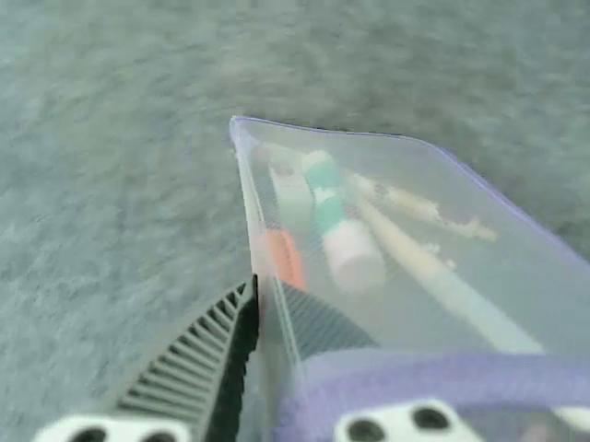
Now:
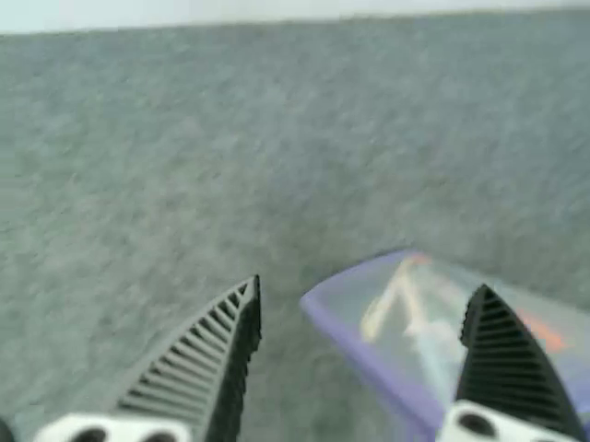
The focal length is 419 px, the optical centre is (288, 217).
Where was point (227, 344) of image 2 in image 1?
on the gripper
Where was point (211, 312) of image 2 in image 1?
on the gripper
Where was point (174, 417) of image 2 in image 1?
on the gripper
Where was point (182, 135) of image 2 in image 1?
out of view
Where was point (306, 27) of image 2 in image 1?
out of view
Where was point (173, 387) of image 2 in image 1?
on the gripper
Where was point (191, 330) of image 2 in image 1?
on the gripper
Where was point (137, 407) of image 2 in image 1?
on the gripper
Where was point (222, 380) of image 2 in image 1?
on the gripper
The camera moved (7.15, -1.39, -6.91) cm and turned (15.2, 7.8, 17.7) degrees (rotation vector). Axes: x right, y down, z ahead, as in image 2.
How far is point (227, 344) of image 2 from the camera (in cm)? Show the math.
Same point in image 1: it moves with the camera, so can't triangulate
Depth: about 9.8 cm
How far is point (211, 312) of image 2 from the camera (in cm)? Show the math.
Same point in image 1: it moves with the camera, so can't triangulate
Depth: about 11.2 cm
